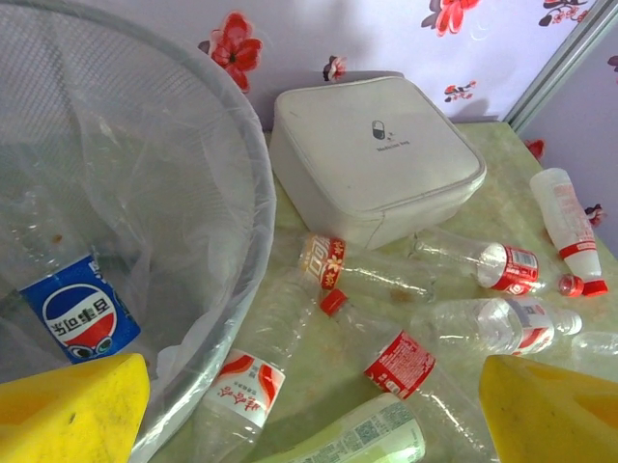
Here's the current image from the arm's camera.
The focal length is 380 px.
the point at (373, 54) z-depth = 0.572m
camera depth of the point at (253, 440) = 0.319m
lens-to-point at (586, 131) distance = 0.684m
the point at (82, 31) depth estimate = 0.222m
the point at (586, 131) / the point at (241, 370) distance = 0.731m
